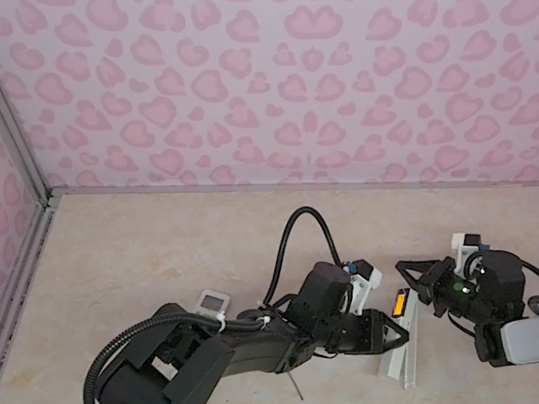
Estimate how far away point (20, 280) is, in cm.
111.4
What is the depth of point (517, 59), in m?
1.03
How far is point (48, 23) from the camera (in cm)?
96.9
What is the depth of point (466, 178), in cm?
126.2
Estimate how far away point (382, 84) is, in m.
1.07
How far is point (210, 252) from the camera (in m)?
1.12
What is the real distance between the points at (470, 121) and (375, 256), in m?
0.34
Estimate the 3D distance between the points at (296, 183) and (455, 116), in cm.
36.2
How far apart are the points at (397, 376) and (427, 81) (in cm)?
55.6
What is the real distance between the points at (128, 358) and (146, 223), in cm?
64.9
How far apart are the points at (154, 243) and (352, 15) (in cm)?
57.5
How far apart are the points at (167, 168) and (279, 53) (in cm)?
36.7
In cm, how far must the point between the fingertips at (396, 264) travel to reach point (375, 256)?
12.6
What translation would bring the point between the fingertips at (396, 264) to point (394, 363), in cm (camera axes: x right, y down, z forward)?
-2.4, 15.3, -10.0
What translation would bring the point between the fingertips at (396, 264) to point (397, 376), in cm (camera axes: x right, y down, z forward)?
-2.0, 17.2, -10.4
